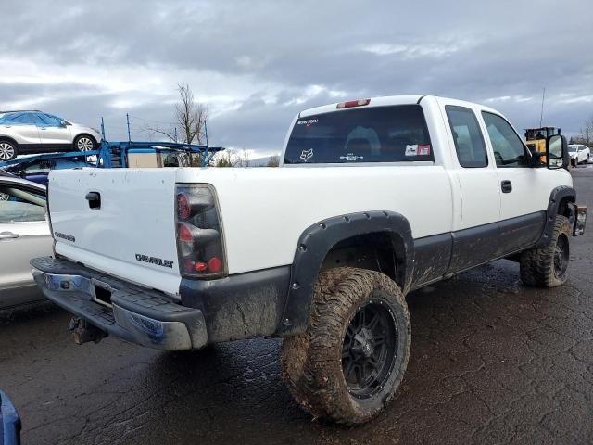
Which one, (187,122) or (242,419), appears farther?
(187,122)

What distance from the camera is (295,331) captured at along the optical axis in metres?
2.38

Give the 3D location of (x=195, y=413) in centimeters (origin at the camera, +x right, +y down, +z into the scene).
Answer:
(-64, 120, 291)

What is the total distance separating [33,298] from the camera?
4543mm

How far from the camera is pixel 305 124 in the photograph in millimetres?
4504

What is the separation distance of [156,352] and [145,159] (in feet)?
51.2

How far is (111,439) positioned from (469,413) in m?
2.12

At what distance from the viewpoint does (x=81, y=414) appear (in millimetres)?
2936

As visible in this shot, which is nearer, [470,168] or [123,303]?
[123,303]

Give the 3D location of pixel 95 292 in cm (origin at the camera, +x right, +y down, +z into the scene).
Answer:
(-116, 40, 268)

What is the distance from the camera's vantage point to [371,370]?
288 centimetres

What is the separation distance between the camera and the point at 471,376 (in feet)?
10.7

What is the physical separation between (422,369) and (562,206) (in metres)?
3.15

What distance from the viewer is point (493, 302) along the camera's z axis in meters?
4.88

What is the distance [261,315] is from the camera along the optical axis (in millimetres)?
2258

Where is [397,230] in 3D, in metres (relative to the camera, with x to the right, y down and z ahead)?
(0.64, 0.05, 2.93)

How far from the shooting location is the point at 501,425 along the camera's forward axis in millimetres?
2680

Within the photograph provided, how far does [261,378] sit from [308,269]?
135 centimetres

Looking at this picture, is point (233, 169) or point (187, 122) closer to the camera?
point (233, 169)

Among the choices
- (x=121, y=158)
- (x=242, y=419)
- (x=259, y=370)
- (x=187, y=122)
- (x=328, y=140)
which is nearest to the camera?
(x=242, y=419)

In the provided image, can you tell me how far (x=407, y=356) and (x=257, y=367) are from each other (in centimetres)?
120

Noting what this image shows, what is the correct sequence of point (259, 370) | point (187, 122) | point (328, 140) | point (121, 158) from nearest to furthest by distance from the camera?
point (259, 370)
point (328, 140)
point (121, 158)
point (187, 122)

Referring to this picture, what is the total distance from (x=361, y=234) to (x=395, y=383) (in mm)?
966
